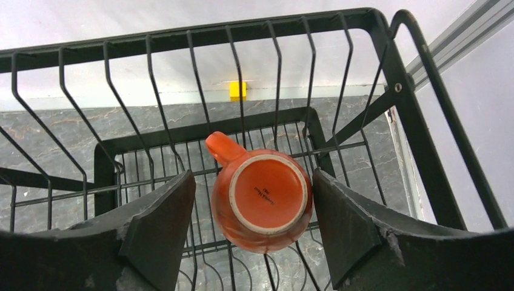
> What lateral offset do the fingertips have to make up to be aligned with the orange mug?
right 0.2in
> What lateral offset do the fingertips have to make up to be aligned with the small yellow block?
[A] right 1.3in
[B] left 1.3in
B
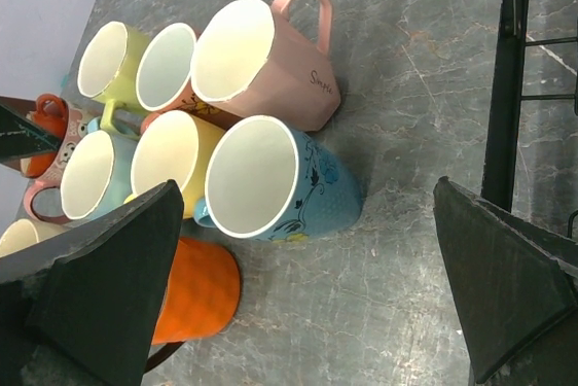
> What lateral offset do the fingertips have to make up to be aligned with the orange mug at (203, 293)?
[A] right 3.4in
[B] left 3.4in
B
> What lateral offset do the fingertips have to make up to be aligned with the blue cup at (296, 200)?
left 0.3in
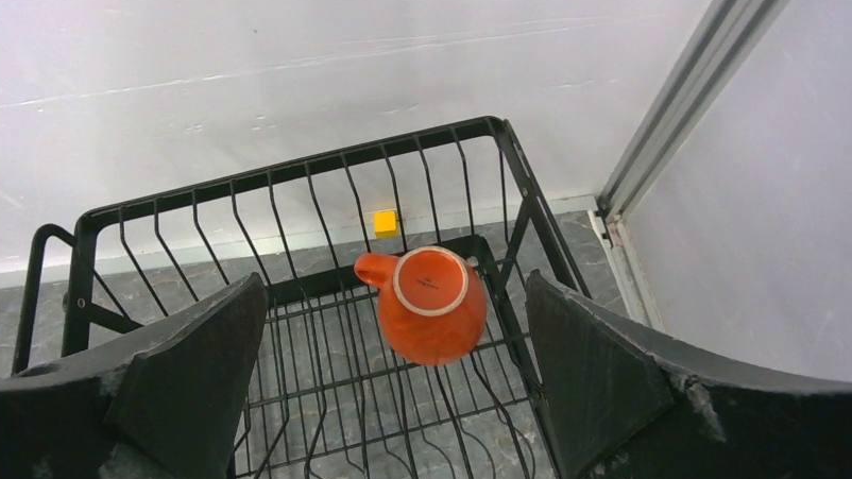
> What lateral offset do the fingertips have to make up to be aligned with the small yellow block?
left 0.6in
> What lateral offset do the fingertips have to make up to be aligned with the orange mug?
right 0.7in
